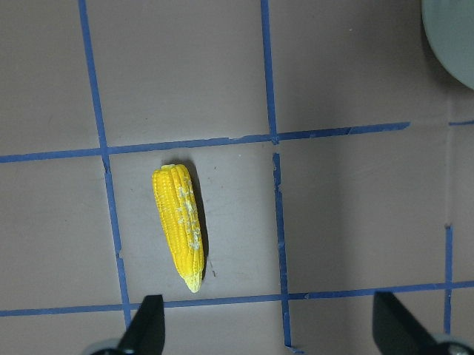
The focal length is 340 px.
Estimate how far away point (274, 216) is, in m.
0.491
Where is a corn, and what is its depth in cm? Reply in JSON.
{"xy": [172, 183], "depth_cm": 44.0}
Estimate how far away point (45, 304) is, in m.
0.524
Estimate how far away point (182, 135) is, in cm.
47.5
